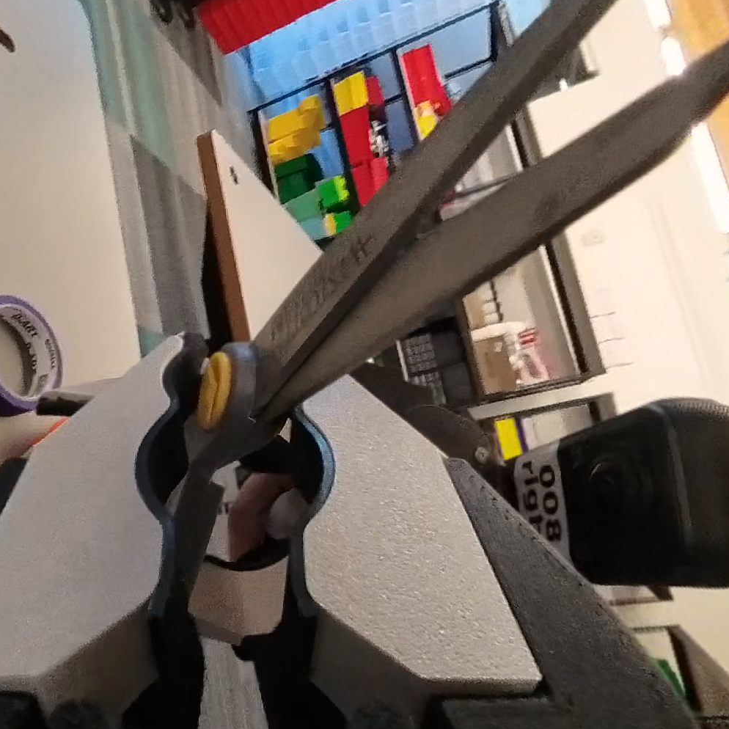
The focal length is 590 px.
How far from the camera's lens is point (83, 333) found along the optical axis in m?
0.560

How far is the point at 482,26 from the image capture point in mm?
4619

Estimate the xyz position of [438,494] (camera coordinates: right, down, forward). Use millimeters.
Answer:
(10, 20, 91)

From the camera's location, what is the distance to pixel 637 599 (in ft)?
13.333

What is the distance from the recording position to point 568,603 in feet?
0.252

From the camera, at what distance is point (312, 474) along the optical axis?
10.1 centimetres

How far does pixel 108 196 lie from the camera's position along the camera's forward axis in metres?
0.682

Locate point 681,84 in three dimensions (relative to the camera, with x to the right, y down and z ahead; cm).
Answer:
(3.3, -3.0, 7.5)

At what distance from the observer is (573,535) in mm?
189

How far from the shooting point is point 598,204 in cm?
7.9

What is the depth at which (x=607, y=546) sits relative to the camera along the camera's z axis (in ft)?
0.574
